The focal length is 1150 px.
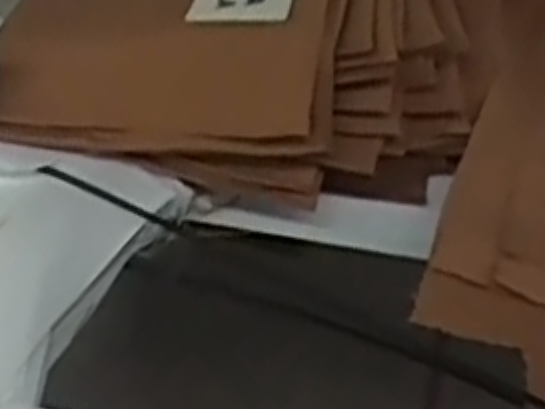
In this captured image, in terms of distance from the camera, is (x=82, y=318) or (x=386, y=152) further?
(x=386, y=152)

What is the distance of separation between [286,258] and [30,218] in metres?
0.09

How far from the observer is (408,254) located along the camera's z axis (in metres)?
0.42

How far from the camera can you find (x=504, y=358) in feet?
1.24

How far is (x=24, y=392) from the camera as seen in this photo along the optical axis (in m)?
0.36

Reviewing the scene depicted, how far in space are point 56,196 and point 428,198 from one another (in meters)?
0.15

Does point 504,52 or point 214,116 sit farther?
point 504,52

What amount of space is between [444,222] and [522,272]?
3.5 cm

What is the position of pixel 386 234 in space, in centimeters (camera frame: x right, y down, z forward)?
(4.3, 1.1, 44.0)

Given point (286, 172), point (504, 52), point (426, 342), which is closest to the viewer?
point (426, 342)

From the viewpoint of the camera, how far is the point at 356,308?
15.47 inches

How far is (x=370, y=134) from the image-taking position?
442 millimetres

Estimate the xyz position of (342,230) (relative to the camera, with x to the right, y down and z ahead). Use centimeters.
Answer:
(2.7, 1.0, 44.2)

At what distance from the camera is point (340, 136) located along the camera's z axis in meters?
0.44

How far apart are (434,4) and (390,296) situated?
0.13 meters

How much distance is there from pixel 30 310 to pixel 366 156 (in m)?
0.14

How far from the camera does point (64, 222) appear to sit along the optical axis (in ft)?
1.30

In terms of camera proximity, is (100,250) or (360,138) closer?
(100,250)

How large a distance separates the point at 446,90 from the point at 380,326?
114mm

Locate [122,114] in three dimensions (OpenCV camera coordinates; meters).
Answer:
(-0.057, -0.034, 0.439)

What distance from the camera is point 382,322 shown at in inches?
15.30

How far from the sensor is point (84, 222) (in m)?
0.40

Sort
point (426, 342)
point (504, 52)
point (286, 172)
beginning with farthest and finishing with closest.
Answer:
point (504, 52)
point (286, 172)
point (426, 342)
